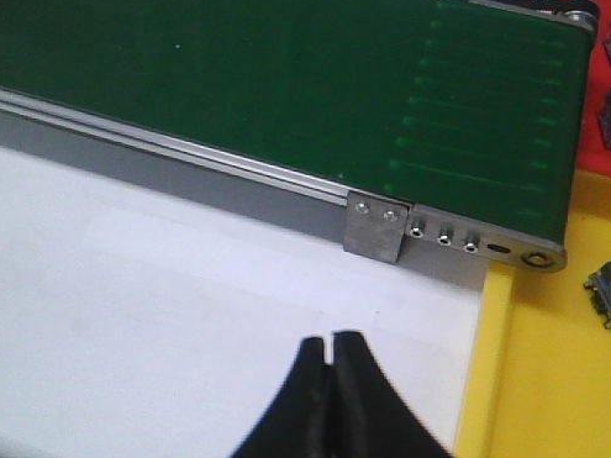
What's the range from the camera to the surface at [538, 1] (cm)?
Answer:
37.8
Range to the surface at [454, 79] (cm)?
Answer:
34.4
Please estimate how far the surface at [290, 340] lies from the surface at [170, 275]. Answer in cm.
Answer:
8.2
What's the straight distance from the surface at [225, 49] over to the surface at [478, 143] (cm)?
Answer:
15.4
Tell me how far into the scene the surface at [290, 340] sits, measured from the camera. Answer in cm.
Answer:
35.0
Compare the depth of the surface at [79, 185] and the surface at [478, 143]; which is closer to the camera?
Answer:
surface at [478, 143]
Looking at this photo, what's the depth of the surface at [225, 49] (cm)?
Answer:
35.5
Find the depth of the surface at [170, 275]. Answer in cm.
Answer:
36.8
